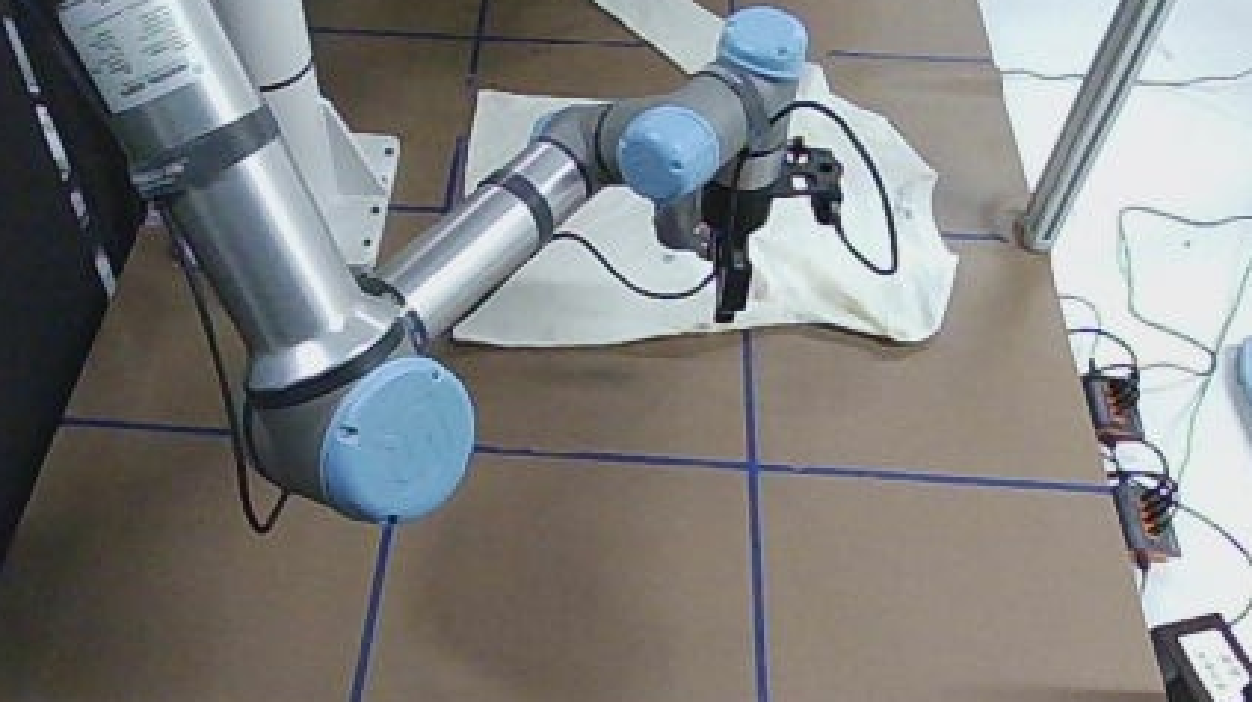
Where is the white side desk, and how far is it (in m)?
(1170, 226), 1.618 m
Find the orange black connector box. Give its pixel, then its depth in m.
(1111, 398), 1.380 m
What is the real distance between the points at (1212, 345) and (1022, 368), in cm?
36.9
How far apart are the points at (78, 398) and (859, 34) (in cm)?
128.5
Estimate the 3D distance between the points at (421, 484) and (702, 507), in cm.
52.8
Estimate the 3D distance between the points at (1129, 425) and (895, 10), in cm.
81.3
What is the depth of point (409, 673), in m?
1.092
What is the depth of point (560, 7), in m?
1.772
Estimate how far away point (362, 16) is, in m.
1.744
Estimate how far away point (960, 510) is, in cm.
120.6
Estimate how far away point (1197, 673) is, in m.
1.133
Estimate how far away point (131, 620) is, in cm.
112.3
